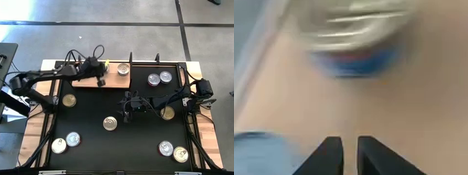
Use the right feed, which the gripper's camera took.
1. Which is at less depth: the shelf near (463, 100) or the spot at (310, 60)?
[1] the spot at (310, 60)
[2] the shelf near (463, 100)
2
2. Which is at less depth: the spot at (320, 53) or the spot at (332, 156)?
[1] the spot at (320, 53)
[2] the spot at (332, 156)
2
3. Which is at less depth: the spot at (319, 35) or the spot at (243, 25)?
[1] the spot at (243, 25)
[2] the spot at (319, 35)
2
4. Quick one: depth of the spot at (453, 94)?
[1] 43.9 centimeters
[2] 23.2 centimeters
2
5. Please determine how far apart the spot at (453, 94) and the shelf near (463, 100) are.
0.7 centimeters
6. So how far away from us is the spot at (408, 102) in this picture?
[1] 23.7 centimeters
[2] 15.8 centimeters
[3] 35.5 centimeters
1
